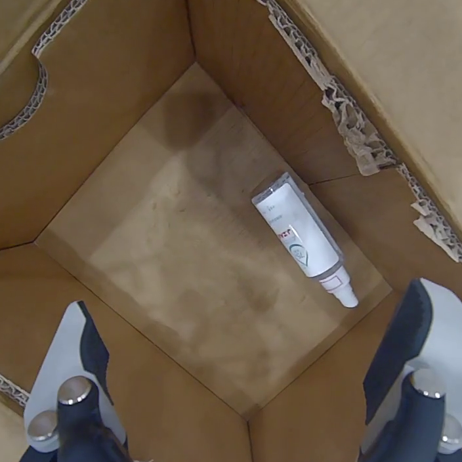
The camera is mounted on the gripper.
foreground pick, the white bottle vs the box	the box
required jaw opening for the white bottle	0.038m
